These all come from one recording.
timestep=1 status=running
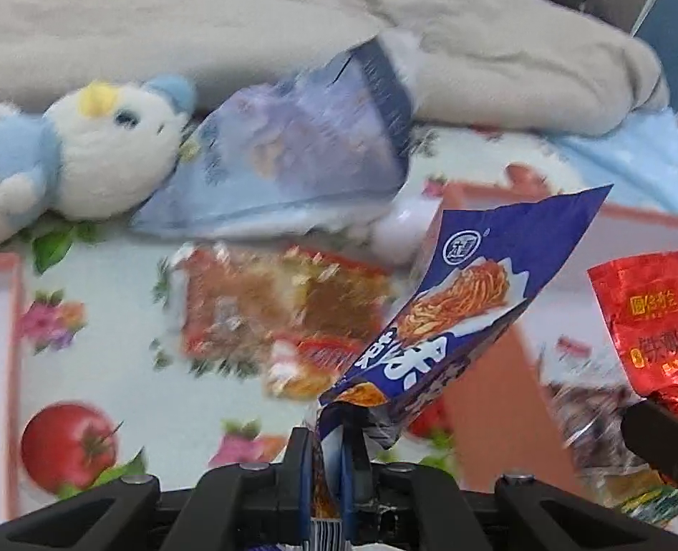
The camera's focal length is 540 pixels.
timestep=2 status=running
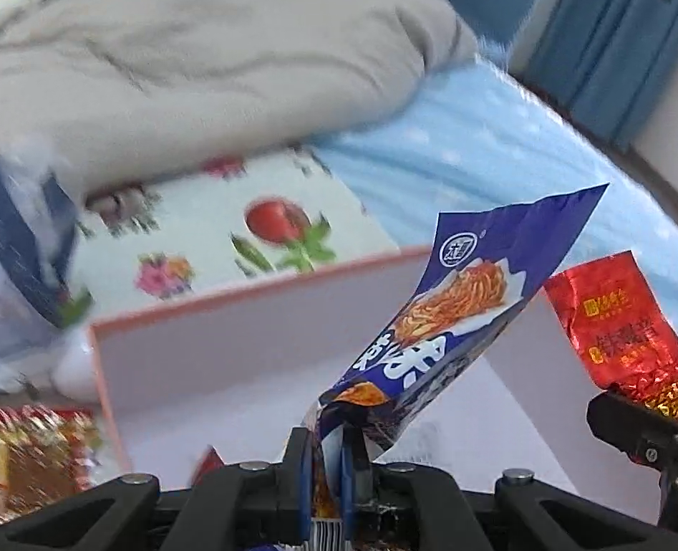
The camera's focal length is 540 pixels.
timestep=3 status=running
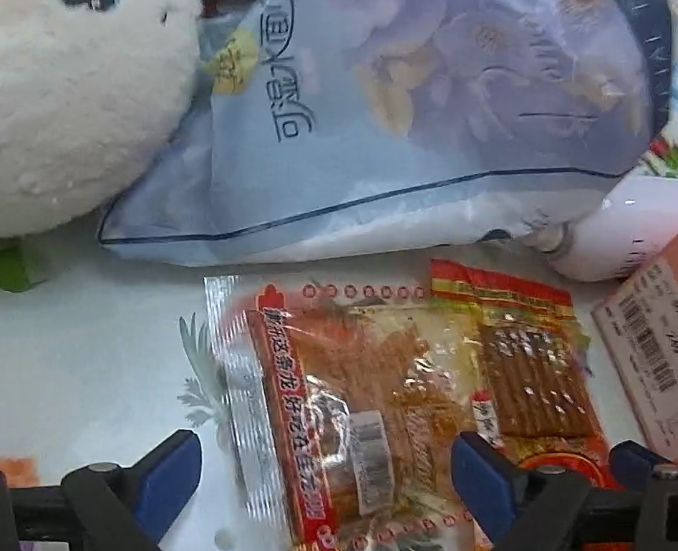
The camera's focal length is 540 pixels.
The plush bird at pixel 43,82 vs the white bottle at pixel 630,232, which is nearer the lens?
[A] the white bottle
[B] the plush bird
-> [B] the plush bird
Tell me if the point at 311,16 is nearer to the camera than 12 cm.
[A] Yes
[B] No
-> [B] No
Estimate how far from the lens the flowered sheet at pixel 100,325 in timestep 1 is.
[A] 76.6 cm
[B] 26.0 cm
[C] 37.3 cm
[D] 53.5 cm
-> [C] 37.3 cm
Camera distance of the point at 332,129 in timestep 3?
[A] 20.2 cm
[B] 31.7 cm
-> [A] 20.2 cm
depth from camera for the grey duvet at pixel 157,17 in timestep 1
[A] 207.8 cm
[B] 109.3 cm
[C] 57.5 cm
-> [C] 57.5 cm
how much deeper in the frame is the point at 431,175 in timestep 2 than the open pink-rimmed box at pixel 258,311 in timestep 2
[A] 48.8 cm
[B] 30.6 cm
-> [B] 30.6 cm
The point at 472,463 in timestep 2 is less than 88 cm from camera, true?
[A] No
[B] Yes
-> [B] Yes
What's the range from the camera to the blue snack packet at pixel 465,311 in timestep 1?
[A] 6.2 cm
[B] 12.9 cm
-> [B] 12.9 cm
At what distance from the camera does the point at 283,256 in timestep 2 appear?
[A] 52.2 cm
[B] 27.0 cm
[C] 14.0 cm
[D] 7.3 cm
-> [A] 52.2 cm
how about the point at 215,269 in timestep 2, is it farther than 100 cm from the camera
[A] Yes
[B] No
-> [B] No
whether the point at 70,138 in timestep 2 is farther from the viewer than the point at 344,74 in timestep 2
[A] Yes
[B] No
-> [B] No
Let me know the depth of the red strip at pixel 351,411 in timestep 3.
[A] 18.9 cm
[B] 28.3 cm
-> [A] 18.9 cm
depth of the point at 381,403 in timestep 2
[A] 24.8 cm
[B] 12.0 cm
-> [B] 12.0 cm
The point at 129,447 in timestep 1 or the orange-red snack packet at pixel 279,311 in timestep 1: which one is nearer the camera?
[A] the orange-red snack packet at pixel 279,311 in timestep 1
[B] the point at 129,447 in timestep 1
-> [B] the point at 129,447 in timestep 1
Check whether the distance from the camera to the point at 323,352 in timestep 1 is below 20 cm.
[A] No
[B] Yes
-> [A] No
